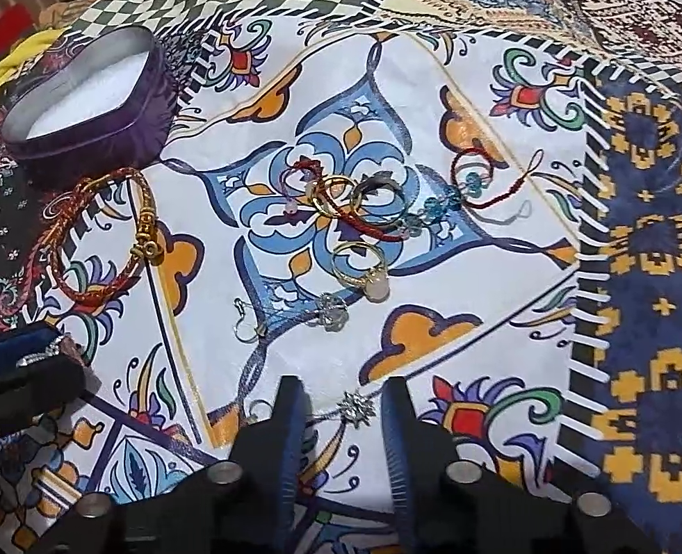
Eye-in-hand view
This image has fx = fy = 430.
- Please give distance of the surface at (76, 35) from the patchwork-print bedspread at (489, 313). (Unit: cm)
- ~33.4 centimetres
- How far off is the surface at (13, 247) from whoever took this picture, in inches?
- ~6.3 inches
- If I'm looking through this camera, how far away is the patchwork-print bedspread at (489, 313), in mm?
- ~134 millimetres
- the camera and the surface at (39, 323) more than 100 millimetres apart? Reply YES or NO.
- YES
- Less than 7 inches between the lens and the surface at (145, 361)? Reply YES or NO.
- YES
